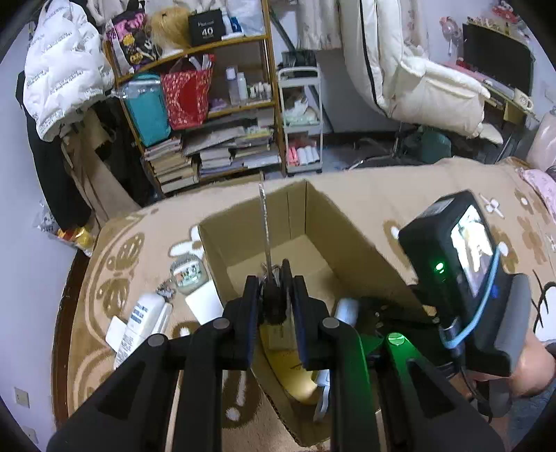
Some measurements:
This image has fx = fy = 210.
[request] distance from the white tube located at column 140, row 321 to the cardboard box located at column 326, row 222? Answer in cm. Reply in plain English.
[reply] About 28.2 cm.
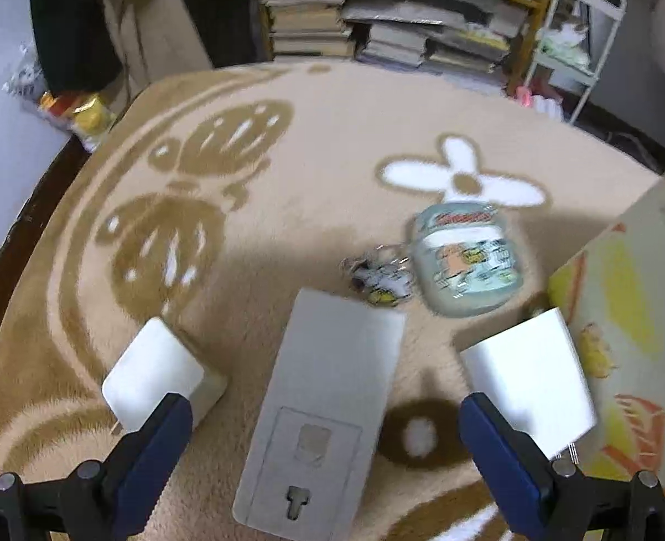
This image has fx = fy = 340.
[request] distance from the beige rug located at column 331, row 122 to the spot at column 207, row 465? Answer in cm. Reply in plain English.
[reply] About 23.0 cm.
